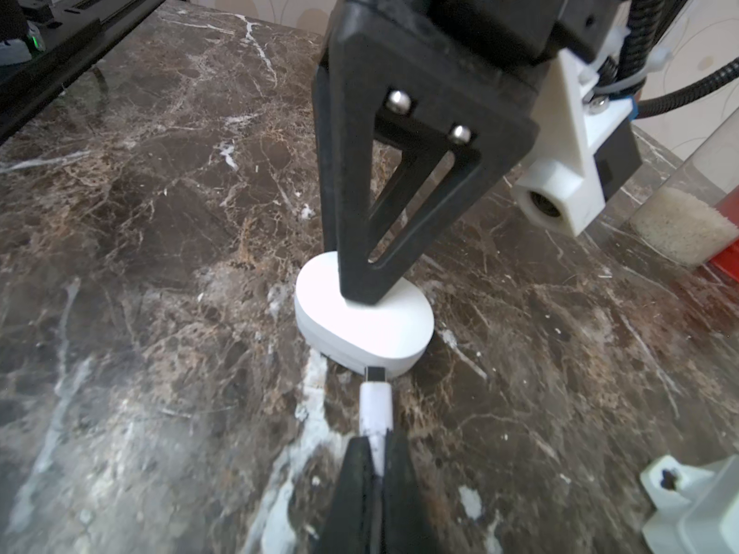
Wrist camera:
Prompt: Which is closer to where the photo was taken from, the spot at pixel <215, 225> or the spot at pixel <509, 476>?
Response: the spot at pixel <509, 476>

Prompt: Is the spot at pixel <304, 416> nearer the camera than the spot at pixel <460, 373> is? (Y/N)
Response: Y

Prompt: Estimate depth: the spot at pixel <277, 341>. (Unit: meters)
Response: 0.134 m

Prompt: Please tell me the depth of the spot at pixel <717, 458> as seen from the camera. (Unit: meters)
Response: 0.145 m

Prompt: How far are the spot at pixel <591, 165> and the spot at pixel <215, 225> from each other (meters)?
Response: 0.182 m

